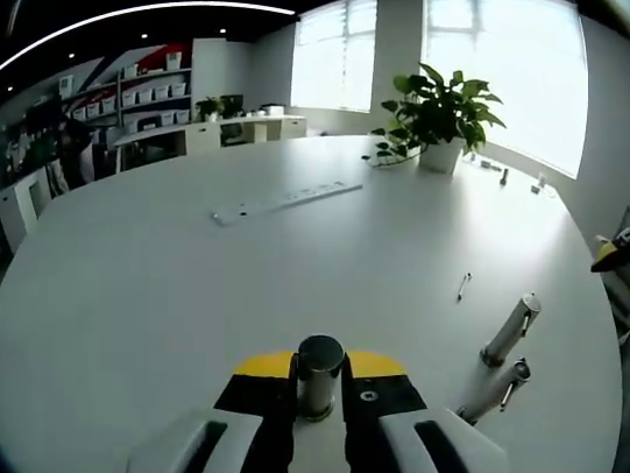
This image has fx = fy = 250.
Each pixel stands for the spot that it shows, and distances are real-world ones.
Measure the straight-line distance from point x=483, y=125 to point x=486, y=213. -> 6.8 ft.
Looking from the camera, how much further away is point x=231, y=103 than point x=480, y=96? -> 8.2 ft.
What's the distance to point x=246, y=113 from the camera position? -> 10.5 ft.
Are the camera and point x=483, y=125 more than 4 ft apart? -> Yes.
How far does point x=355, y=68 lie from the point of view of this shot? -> 8.9 ft.
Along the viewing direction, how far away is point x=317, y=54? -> 10.1 ft.
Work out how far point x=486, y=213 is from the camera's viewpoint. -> 1.4 ft.
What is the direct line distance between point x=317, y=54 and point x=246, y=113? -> 4.8 ft.
